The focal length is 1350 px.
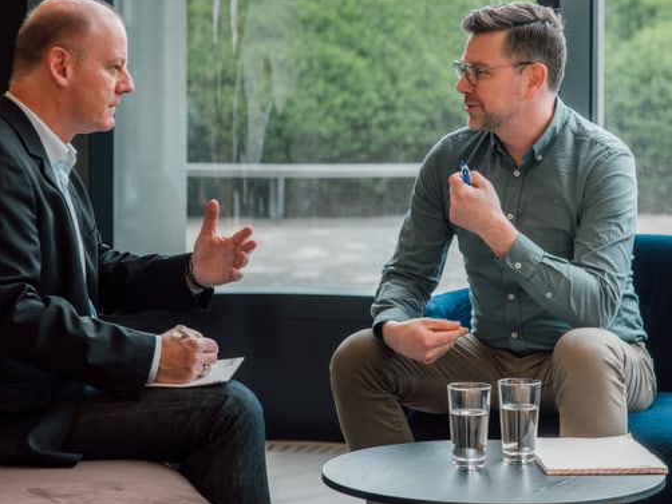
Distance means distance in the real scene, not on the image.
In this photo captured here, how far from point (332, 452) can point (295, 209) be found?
0.81 metres

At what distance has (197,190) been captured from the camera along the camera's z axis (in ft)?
14.8

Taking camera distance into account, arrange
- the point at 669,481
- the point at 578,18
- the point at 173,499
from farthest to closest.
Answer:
the point at 578,18
the point at 669,481
the point at 173,499

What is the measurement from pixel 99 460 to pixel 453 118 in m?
2.28

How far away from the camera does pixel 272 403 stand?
4.40 meters

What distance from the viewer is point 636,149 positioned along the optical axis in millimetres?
4099

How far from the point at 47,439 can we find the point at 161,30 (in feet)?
7.91

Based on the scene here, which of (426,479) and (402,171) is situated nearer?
(426,479)

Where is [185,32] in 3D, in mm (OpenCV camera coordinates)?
(-497, -724, 4430)

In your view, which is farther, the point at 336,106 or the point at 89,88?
the point at 336,106

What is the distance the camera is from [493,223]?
268cm

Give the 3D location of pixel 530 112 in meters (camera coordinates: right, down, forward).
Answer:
(0.44, -0.31, 3.01)

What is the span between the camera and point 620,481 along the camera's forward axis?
2.11m

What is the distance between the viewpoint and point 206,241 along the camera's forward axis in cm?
264

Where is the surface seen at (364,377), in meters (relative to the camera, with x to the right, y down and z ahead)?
(0.06, 0.26, 2.83)

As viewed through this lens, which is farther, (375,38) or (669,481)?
(375,38)

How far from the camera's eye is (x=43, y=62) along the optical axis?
243cm

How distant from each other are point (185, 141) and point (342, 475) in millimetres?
2463

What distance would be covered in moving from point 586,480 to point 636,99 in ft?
7.21

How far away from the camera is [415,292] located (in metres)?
3.05

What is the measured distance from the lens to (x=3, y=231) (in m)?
2.19

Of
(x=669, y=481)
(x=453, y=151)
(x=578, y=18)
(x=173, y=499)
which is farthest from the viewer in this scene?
(x=578, y=18)

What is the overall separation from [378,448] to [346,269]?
2.06 m
